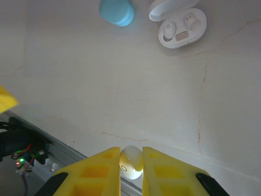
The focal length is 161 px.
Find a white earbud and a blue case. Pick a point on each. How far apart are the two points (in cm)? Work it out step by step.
White earbud: pixel (131, 163), depth ≈ 9.0 cm
Blue case: pixel (117, 11), depth ≈ 23.8 cm
Gap across the image ≈ 16.7 cm
Depth gap = 23.8 − 9.0 = 14.8 cm
Distance = √(gap across the image² + depth gap²) = √(16.7² + 14.8²) = 22.3 cm
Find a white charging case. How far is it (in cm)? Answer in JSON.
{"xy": [179, 26], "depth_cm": 19.9}
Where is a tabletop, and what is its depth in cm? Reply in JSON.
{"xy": [122, 90], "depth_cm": 27.3}
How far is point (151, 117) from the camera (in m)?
0.25
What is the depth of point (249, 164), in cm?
18.6
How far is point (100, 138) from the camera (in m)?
0.31
